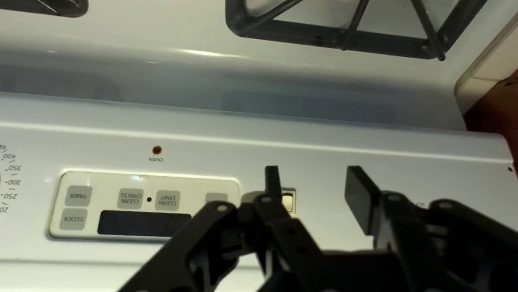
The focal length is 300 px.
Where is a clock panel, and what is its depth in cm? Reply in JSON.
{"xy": [108, 202], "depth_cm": 23.9}
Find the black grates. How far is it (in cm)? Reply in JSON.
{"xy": [376, 43], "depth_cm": 35.1}
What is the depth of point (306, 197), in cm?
25.8
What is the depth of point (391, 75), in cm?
37.8
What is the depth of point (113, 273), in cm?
22.3
